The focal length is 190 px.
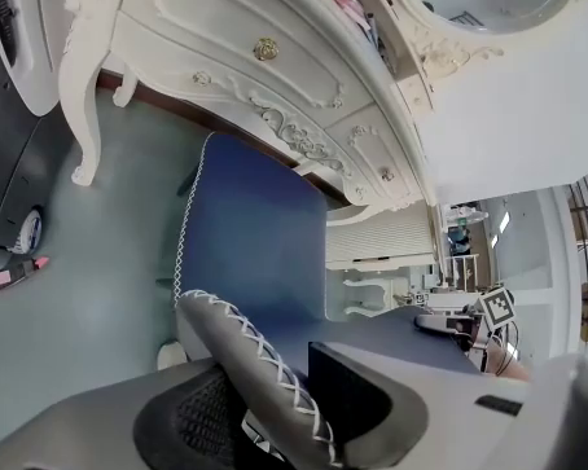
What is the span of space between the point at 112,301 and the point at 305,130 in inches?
31.13

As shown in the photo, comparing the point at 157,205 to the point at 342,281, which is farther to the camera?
the point at 342,281

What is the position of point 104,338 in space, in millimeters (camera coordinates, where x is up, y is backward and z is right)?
(-343, -435, -652)

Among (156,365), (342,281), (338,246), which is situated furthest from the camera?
(342,281)

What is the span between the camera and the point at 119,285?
51.8 cm

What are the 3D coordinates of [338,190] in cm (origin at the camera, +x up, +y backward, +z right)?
(34.5, -150.6, 34.8)

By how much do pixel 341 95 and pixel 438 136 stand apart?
86.8 centimetres

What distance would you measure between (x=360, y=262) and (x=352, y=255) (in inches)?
2.42

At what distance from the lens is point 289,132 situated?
15.54 inches

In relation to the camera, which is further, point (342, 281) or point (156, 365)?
point (342, 281)

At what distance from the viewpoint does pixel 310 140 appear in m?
0.416

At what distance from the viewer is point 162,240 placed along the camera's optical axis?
2.166 feet

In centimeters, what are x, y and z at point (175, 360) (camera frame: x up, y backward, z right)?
(-46.0, -55.4, -43.5)

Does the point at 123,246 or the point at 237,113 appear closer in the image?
the point at 123,246

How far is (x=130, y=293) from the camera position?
0.538 meters

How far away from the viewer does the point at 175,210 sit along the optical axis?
714mm

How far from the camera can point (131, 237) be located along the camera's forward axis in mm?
576

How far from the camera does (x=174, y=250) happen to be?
2.249 ft

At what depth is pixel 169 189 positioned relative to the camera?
0.705 meters

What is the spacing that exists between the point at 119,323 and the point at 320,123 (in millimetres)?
856

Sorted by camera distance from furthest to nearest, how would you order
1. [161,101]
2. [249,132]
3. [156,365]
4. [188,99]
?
[249,132]
[161,101]
[156,365]
[188,99]

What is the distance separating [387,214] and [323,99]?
0.785 metres

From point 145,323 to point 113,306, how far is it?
13.3 centimetres
